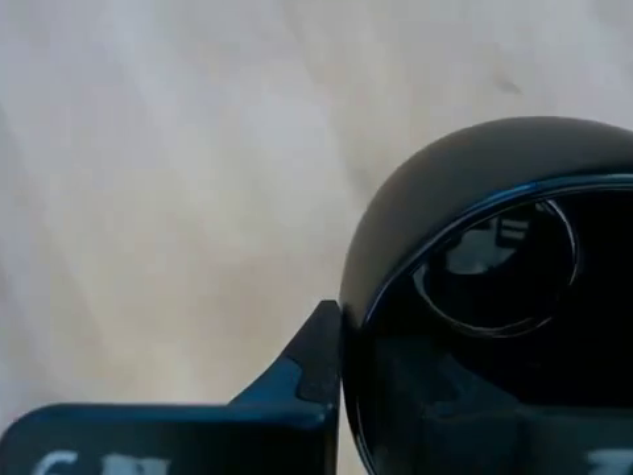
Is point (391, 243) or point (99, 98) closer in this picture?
point (391, 243)

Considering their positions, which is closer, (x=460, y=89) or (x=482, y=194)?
(x=482, y=194)

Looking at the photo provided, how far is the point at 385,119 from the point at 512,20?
0.08 meters

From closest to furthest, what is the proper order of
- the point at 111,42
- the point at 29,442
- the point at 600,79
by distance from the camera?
the point at 29,442 → the point at 600,79 → the point at 111,42

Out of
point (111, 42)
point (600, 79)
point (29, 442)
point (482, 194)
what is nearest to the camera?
point (29, 442)

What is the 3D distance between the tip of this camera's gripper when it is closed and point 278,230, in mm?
146

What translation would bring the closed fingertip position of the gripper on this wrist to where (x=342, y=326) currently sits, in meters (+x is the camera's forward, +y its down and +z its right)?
(-0.020, -0.002, -0.002)

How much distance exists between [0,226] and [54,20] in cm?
13.8

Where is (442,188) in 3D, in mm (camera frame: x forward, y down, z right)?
(91, -10, 27)

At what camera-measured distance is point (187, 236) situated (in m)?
0.26

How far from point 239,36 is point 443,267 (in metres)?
0.18

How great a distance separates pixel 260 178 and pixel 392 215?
162 millimetres

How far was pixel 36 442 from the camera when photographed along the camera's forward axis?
0.115 ft

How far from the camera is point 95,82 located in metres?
0.26

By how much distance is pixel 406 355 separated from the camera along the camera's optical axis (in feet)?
0.24

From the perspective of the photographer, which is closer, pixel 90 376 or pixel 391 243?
pixel 391 243

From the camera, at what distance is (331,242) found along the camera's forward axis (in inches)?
9.67

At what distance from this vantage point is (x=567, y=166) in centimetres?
7.8

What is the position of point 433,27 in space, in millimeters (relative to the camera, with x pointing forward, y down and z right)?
(231, -113, 63)

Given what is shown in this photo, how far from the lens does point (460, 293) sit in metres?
0.15

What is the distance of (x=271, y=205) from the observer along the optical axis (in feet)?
0.82

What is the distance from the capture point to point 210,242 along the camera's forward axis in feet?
0.84

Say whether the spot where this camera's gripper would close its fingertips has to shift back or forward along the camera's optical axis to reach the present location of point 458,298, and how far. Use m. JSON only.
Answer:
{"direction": "forward", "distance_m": 0.040}

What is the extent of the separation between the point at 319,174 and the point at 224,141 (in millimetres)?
60

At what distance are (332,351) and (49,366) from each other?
0.28 m

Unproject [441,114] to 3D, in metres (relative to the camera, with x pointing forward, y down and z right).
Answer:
(0.233, -0.067, 0.067)

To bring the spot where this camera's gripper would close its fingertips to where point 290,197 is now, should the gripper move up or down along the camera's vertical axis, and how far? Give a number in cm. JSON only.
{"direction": "up", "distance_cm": 4.3}
